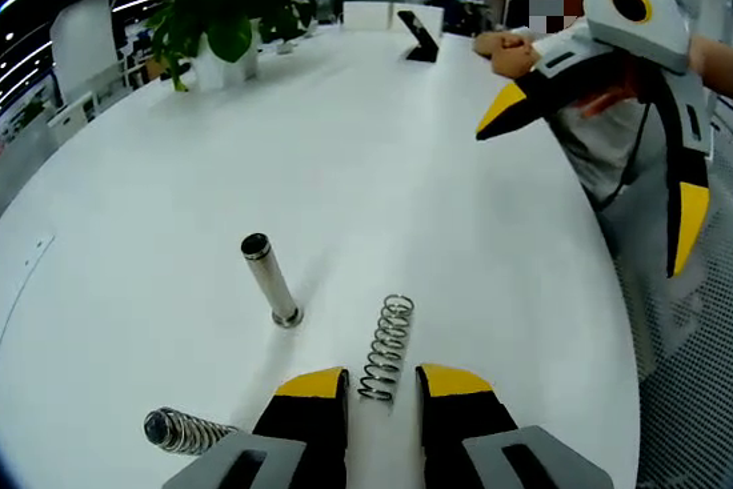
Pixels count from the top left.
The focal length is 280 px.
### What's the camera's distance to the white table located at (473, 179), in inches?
9.4 in.

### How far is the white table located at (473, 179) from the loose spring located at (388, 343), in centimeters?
Roughly 16.7 cm.

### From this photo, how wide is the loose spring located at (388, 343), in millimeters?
18 mm wide.

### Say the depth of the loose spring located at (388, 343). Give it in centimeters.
Estimated at 13.8 cm.

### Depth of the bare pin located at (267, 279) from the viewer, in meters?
Approximately 0.112 m.

